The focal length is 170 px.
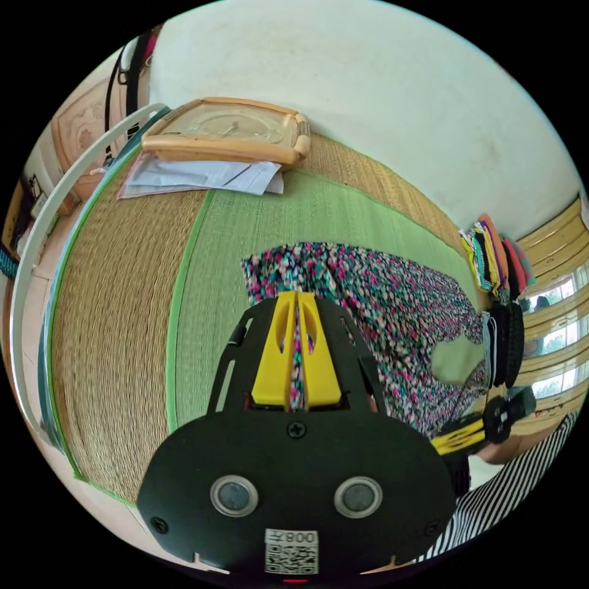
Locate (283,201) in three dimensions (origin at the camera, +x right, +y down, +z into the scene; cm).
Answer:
(-2.6, -18.4, 29.4)

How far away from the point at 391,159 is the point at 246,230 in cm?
67.2

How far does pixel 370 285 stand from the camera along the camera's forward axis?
0.311m

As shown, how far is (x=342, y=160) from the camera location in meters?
0.418

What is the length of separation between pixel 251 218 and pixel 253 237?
39 millimetres

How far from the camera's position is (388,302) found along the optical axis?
1.037ft

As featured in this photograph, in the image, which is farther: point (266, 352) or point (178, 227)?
point (178, 227)

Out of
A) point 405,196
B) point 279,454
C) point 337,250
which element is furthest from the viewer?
point 405,196

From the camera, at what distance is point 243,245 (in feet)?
0.804

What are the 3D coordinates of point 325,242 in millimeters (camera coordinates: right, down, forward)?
(51, -103, 299)

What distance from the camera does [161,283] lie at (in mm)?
189

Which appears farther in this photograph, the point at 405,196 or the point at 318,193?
the point at 405,196

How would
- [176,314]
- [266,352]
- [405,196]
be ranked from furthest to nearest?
[405,196], [176,314], [266,352]

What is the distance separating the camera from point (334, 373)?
0.071 m

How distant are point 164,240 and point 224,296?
0.132 m

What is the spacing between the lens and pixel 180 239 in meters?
0.212

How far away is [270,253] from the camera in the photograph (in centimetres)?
25.6

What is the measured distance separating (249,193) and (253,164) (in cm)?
5.9

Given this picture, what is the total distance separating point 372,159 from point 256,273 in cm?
66.8

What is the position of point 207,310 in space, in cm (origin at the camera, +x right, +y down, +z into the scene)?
(-11.5, 1.4, 20.4)

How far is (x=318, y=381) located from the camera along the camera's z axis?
0.225ft

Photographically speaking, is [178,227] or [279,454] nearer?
[279,454]

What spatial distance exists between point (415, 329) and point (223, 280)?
38.8 cm
